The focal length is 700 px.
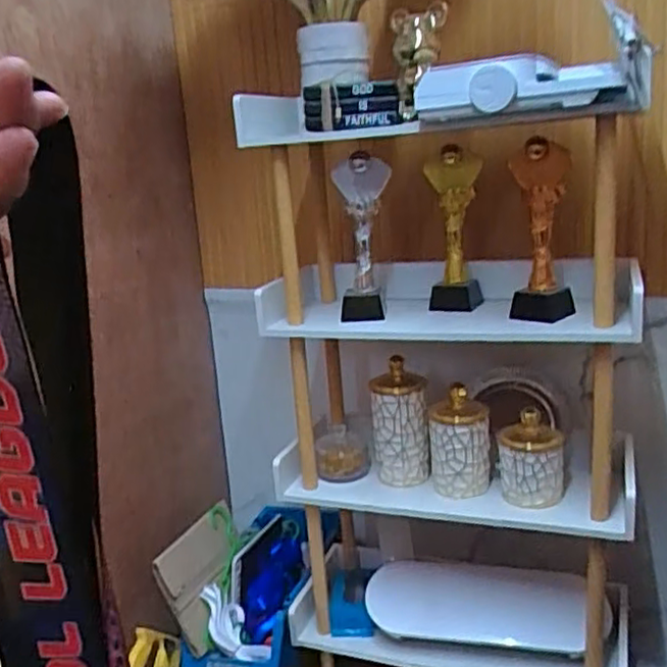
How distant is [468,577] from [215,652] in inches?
19.73

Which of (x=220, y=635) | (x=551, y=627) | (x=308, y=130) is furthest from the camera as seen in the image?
(x=220, y=635)

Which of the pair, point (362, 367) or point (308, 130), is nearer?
point (308, 130)

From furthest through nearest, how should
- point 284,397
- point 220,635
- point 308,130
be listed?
point 284,397
point 220,635
point 308,130

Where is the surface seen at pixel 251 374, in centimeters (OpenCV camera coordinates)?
(-19.6, 9.9, 166.7)

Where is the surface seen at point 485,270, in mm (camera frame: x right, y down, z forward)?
(282, -116, 1291)

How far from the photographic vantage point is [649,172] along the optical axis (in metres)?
1.332

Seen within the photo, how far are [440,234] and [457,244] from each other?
0.112 metres

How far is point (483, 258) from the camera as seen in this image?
1342mm

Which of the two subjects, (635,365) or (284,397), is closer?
(635,365)

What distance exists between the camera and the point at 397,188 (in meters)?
1.221

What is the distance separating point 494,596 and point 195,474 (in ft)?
2.202

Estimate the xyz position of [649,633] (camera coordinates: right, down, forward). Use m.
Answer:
(0.634, 0.603, 1.400)

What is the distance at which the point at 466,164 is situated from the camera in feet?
3.866

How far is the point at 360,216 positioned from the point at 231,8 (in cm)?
65.1

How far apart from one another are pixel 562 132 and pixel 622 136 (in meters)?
0.172

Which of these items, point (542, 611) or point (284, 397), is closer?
point (542, 611)

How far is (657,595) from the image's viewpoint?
1.408 meters

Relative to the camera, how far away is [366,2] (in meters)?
1.304

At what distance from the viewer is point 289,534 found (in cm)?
160.0

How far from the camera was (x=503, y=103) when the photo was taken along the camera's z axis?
0.971 m

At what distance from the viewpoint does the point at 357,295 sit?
1.205m

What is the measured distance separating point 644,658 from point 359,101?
1203mm
